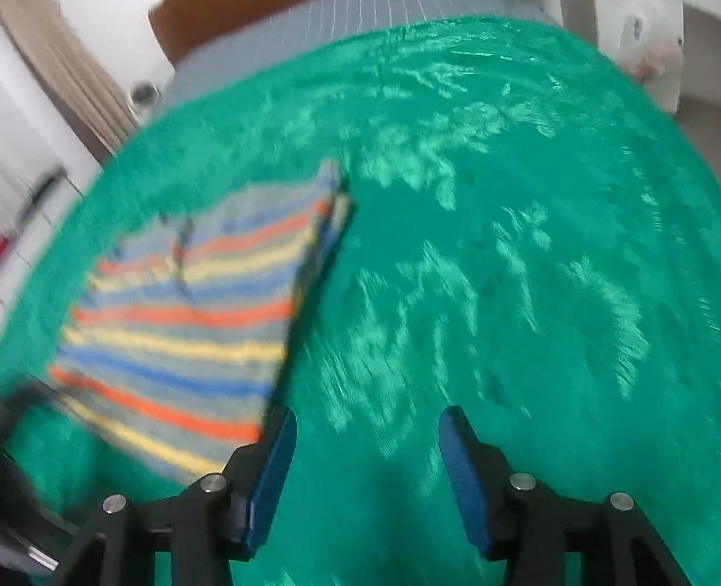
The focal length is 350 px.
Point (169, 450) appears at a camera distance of 199 millimetres.
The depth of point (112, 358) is 291 millimetres.
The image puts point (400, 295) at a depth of 222 millimetres.
